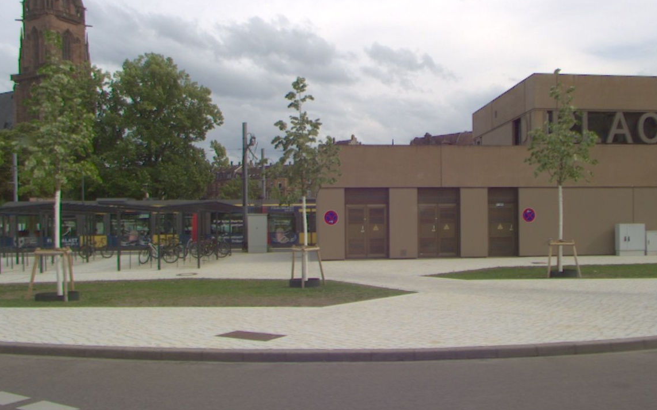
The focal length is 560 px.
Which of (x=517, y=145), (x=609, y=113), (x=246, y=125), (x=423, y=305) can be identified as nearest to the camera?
(x=423, y=305)

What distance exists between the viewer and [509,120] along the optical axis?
2644 cm

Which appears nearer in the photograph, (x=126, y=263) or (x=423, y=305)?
(x=423, y=305)

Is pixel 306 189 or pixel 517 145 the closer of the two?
pixel 306 189

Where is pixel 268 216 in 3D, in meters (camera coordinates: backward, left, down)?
(-31.39, 3.28, 0.64)

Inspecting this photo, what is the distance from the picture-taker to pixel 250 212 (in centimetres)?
3569

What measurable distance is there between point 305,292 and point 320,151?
4182 mm

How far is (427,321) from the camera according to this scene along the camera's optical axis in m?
8.90

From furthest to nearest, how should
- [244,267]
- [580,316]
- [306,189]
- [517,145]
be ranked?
[517,145], [244,267], [306,189], [580,316]

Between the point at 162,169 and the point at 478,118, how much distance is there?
41906mm

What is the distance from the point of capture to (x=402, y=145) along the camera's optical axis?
75.9ft

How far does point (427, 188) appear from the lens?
920 inches

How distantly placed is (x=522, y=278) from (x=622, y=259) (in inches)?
301

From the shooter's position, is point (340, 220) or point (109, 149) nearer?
point (340, 220)

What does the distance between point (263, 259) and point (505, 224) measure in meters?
10.8

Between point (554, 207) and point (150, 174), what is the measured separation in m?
51.2

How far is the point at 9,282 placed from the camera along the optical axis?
19193 mm

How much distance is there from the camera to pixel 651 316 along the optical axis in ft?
28.7

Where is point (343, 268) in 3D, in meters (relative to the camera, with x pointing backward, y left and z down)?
(-20.49, -0.56, 2.23)

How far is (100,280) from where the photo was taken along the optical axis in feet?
63.4

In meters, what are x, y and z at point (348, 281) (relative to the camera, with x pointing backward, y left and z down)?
(-17.10, -0.63, 2.24)

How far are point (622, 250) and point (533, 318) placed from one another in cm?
1658

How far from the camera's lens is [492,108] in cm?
2906
